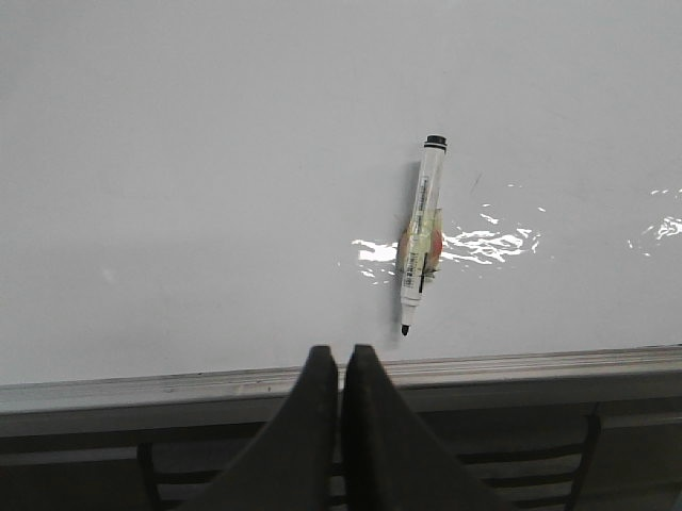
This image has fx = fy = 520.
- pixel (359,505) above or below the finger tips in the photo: Below
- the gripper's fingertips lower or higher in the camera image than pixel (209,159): Lower
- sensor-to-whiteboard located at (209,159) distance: 37.2 cm
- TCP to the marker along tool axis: 23.2 cm
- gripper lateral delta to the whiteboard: Left: 8.9 cm
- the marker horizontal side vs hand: Right
